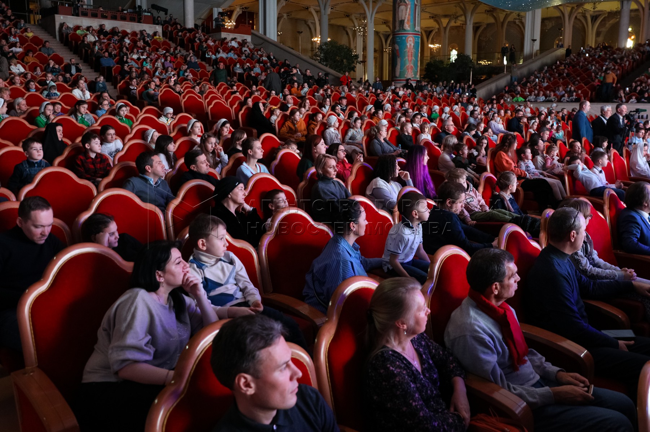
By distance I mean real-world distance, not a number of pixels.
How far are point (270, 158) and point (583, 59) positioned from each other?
56.9 ft

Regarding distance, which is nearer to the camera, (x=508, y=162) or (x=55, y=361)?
(x=55, y=361)

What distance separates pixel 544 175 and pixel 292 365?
187 inches

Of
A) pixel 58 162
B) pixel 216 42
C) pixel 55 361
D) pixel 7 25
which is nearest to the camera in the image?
pixel 55 361

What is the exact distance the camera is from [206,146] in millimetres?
4078

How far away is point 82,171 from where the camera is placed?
360cm

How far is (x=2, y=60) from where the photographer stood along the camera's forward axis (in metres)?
7.77

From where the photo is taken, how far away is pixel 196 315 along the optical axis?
1674mm

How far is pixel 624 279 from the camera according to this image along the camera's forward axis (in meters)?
2.49

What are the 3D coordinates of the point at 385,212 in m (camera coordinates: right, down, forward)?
(0.34, -0.02, 2.89)

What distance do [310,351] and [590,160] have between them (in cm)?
402

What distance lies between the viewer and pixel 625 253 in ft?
9.43

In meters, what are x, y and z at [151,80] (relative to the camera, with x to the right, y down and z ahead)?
(-2.84, -2.23, 8.32)

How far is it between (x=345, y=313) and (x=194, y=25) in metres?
17.4

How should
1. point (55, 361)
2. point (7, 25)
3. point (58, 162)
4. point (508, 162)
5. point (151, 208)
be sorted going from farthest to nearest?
point (7, 25), point (508, 162), point (58, 162), point (151, 208), point (55, 361)

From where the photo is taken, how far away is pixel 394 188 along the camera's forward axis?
143 inches

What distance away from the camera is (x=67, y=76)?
820cm

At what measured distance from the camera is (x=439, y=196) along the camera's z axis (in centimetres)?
306

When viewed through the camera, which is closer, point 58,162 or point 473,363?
point 473,363

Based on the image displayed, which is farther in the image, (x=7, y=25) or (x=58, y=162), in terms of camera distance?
(x=7, y=25)

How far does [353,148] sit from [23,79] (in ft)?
18.0

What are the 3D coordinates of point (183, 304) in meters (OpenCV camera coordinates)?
(-0.45, 0.28, 1.61)

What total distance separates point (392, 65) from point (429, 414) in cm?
1554
